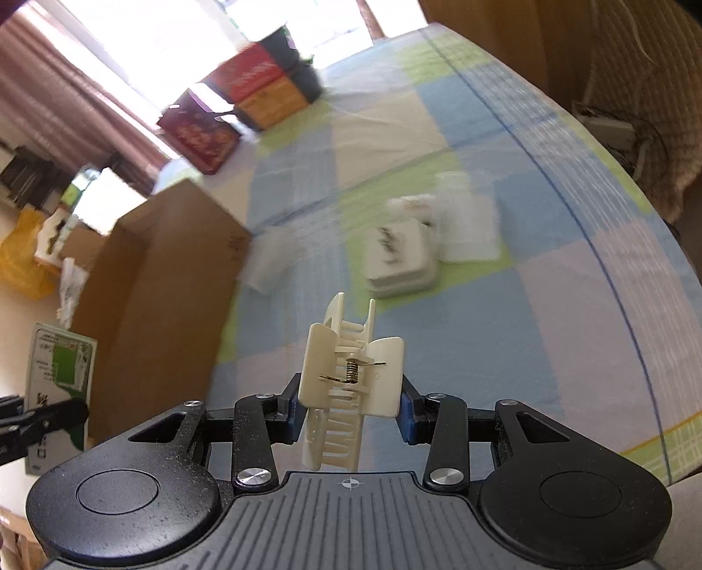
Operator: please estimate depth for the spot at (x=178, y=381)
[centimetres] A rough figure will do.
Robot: I'd estimate 30 centimetres.
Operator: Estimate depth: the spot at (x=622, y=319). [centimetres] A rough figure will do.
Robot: That's 19 centimetres.
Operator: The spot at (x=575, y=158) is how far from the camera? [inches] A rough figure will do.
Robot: Maybe 10 inches.
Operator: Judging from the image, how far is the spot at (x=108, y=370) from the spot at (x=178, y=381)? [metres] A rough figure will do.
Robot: Close to 0.08 metres.
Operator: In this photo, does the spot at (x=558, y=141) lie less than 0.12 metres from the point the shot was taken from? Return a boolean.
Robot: false
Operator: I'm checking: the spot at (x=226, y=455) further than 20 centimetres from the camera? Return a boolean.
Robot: true
